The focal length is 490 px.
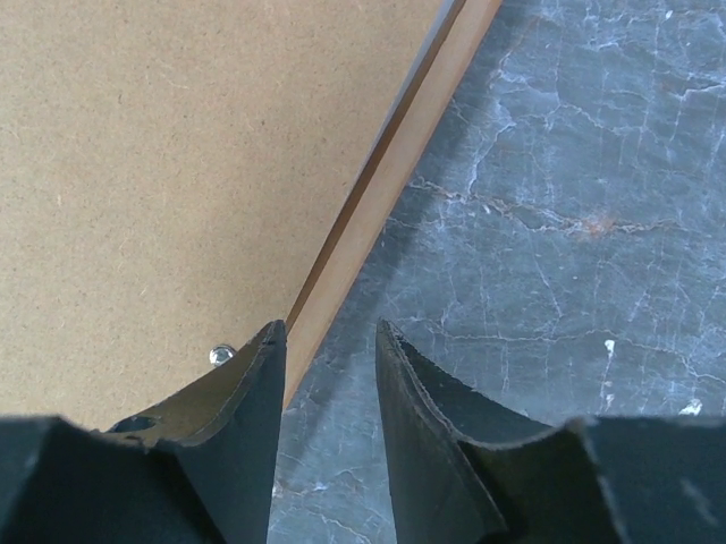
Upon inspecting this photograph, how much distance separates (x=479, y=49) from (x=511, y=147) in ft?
0.16

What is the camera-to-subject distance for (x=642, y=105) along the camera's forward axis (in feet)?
0.77

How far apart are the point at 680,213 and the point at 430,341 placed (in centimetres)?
13.0

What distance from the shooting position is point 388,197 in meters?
0.21

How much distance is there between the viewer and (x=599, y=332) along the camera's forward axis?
23.3 centimetres

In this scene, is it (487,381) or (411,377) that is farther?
(487,381)

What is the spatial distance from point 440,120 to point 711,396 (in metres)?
0.18

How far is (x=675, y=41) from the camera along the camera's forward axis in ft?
0.78

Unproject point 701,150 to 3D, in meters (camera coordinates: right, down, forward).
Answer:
(0.157, -0.057, 0.236)

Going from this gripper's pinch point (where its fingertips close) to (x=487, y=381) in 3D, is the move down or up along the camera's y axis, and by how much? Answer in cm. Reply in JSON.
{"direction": "down", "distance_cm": 3.3}

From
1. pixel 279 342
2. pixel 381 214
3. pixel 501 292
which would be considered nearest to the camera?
pixel 279 342

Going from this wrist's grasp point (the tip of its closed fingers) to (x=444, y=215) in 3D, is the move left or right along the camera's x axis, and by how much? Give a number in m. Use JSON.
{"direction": "right", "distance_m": 0.048}

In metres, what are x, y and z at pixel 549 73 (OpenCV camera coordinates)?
(0.087, -0.093, 0.234)

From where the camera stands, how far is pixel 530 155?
0.23 metres

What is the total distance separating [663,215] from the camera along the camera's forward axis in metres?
0.23

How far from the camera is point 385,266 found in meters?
0.23

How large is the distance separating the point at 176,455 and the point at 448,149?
0.21 meters

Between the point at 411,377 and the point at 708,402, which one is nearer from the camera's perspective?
the point at 411,377

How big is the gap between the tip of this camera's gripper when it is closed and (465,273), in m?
0.10

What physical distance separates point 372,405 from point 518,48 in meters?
0.18

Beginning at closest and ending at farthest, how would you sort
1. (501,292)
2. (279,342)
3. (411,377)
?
1. (411,377)
2. (279,342)
3. (501,292)

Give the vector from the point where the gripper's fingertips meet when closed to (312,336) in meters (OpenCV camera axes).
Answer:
(-0.011, 0.010, 0.060)

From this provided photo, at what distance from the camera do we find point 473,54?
23.2 cm

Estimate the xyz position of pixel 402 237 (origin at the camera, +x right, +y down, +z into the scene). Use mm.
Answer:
(18, -16, 230)

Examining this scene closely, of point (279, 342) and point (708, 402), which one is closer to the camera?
point (279, 342)

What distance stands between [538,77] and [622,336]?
0.13 meters

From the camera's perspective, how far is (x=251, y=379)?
94 mm
